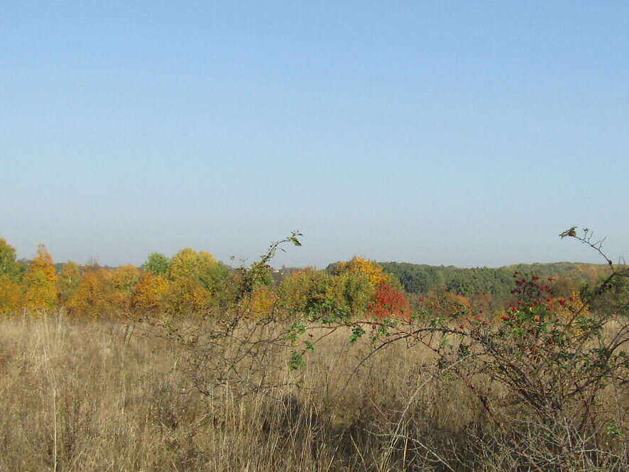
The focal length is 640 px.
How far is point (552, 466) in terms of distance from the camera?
10.3ft

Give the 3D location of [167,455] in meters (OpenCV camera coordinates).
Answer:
(-0.99, 1.52, 4.49)

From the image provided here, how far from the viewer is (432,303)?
4.60m

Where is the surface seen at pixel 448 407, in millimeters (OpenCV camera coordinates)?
(1022, 1309, 4721)

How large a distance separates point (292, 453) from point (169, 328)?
10.4 feet

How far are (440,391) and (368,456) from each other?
0.81 metres

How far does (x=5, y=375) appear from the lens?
22.1 ft

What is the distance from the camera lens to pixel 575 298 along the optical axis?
12.9ft

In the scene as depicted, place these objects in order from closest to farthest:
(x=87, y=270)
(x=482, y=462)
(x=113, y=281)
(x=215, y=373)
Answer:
(x=482, y=462) → (x=215, y=373) → (x=113, y=281) → (x=87, y=270)

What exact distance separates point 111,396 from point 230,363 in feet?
3.66

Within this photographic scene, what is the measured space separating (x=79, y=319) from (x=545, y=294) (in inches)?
369

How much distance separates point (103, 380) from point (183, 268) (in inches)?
1196

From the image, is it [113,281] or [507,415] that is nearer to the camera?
[507,415]

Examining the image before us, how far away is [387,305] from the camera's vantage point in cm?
491

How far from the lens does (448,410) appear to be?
4.67m

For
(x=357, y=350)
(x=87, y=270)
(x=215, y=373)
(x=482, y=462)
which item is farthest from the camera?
(x=87, y=270)

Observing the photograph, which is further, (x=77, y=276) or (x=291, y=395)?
(x=77, y=276)

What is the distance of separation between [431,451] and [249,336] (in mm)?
2417

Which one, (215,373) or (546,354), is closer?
(546,354)

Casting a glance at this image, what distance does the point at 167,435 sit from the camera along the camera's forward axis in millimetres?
4800

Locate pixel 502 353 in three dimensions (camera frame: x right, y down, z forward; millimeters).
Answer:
(1039, 648, 3399)

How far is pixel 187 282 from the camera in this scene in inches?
366

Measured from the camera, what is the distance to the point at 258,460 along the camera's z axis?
3929mm
